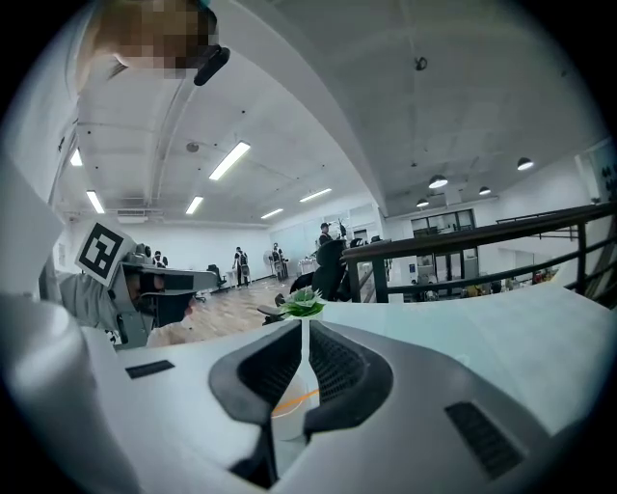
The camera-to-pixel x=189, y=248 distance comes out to 13.5 feet.
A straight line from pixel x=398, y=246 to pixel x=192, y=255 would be 18.1 feet long.
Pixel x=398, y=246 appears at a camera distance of 2.0 feet.
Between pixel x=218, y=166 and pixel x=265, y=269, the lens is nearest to pixel x=218, y=166.
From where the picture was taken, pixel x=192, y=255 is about 13.5 feet away.
